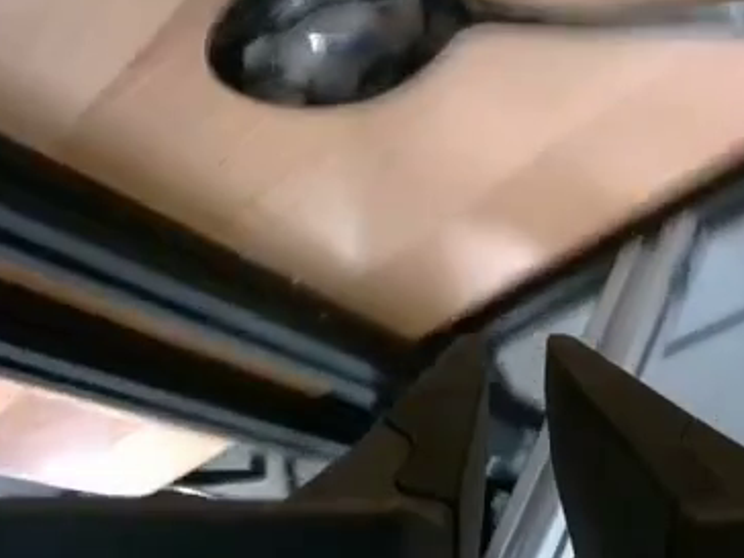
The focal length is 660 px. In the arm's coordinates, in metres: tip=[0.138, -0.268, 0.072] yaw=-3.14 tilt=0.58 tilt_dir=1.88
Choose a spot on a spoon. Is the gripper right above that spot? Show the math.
Spoon: at (344, 35)
Spot straight below the gripper: (411, 45)
Error right in the picture ≈ -0.016 m
Error up in the picture ≈ 0.004 m
Picture right, in the arm's axes = (cos(yaw), sin(yaw)) = (cos(-3.14), sin(-3.14)) = (-1.000, -0.002)
Picture up, in the arm's axes = (-sin(yaw), cos(yaw)) = (0.002, -1.000)
Move = error right × picture right + error up × picture up = -0.016 × (-1.000, -0.002) + 0.004 × (0.002, -1.000) = (0.016, -0.004) m
New position = tip + move = (0.138, -0.268) + (0.016, -0.004) = (0.154, -0.272) m
Distance to move = √(0.016² + (-0.004)²) = 0.016 m
Lined up (within 0.02 m)? 0.016 < 0.02, so yes
